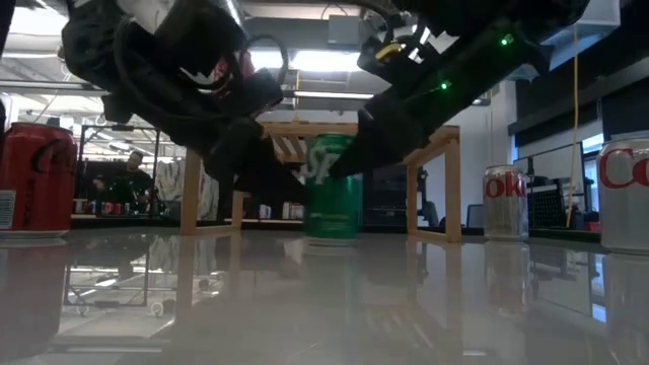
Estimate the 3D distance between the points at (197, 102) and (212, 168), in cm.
9.6
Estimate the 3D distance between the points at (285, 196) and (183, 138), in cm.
11.4
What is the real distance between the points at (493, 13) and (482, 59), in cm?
4.1
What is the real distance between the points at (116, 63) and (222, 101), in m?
0.110
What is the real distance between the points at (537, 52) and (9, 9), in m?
0.580
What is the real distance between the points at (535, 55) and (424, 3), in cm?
10.6
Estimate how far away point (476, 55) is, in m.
0.289
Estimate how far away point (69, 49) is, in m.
0.313
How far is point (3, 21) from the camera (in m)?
0.392
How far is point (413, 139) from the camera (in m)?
0.258
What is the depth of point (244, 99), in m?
0.325
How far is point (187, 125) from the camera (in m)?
0.317
